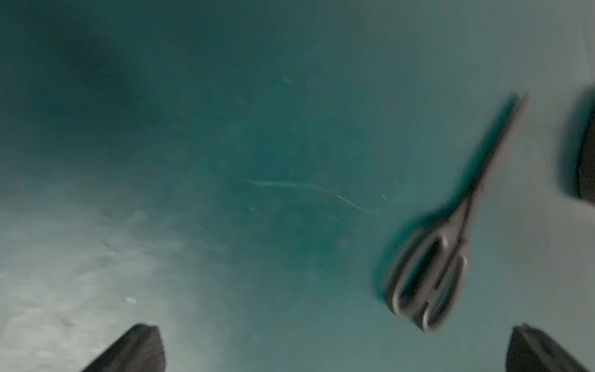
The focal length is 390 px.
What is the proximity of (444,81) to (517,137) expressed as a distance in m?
0.104

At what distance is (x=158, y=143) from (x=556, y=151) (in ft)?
1.076

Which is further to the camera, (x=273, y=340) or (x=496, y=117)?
(x=496, y=117)

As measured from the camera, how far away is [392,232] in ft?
0.764

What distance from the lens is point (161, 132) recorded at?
0.485 feet

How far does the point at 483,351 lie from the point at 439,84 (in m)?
0.239

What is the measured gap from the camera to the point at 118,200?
14.9 centimetres

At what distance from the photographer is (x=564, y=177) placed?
34.1 cm

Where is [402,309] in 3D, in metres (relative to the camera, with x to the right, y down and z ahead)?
(0.067, 0.070, 0.246)

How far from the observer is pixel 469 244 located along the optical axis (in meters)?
0.276

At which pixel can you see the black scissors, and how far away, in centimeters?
(466,219), 25.9 centimeters

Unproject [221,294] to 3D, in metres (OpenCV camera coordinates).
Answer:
(-0.032, 0.044, 0.184)

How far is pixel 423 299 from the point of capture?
0.251m

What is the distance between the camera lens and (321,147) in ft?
0.613

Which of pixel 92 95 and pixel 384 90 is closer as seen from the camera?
pixel 92 95

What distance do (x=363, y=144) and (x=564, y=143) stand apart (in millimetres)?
240

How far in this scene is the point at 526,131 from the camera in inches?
11.17

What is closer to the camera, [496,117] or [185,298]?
[185,298]
